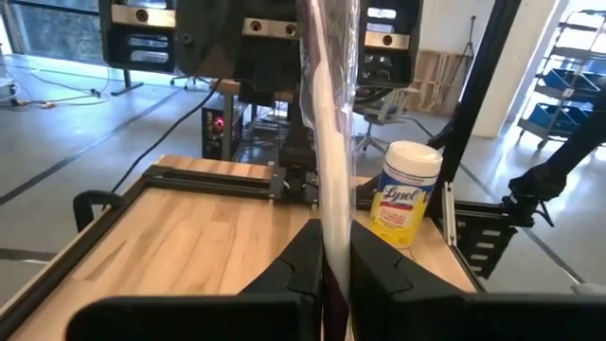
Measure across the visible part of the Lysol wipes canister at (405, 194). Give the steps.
True size ~ 10.2 cm
Edge pixels: (378, 185), (427, 202)
Size in the image = sqrt((427 - 378)**2 + (202 - 185)**2) = 52 px
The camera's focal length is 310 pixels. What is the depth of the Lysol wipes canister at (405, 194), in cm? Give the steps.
Depth = focal length * true size / size in the image = 310 * 10.2 / 52 = 60.8 cm
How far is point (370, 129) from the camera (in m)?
3.658
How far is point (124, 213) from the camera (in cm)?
65.3
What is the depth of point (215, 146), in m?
2.652
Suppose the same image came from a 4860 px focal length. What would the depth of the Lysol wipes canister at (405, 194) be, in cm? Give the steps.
Depth = focal length * true size / size in the image = 4860 * 10.2 / 52 = 953.3 cm
